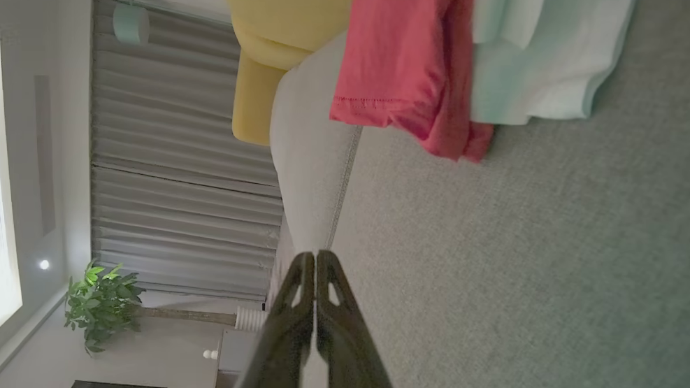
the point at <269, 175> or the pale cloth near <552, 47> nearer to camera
pale cloth near <552, 47>
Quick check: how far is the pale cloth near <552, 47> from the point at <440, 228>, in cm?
9.8
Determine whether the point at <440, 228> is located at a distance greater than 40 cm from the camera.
No.
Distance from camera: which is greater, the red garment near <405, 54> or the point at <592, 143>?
red garment near <405, 54>
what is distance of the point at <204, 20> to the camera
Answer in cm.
329.4
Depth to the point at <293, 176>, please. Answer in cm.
91.7
